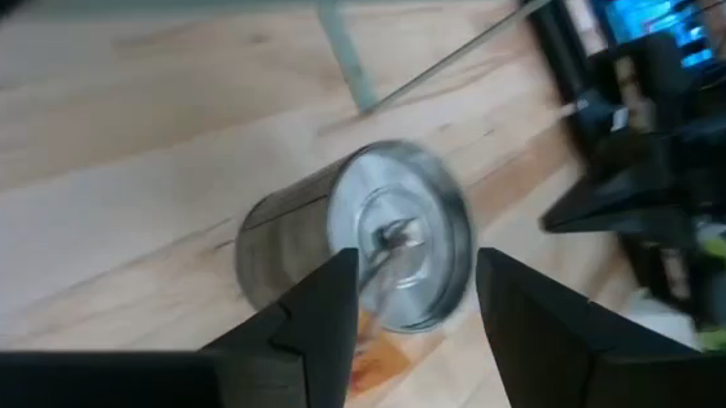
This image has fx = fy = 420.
Prompt: Between the surface at (363, 42) and the surface at (127, 104), which is nearer the lens?
Response: surface at (127, 104)

Prompt: Estimate the camera's range to the surface at (718, 144). Answer in metres. Number only.
Response: 0.224

Prompt: From where this photo was taken, how far away is the surface at (270, 104)? Answer in metres. Number only.
Response: 0.246

Prompt: How far off is the surface at (682, 52) from whoever took this picture? Answer in metres. Number only.
Response: 0.246

Prompt: Looking at this photo, what's the depth of the surface at (293, 71)? Answer in metres. Number only.
Response: 0.260

Prompt: depth from camera for the surface at (637, 233)
Answer in metres. Number only.
Response: 0.263

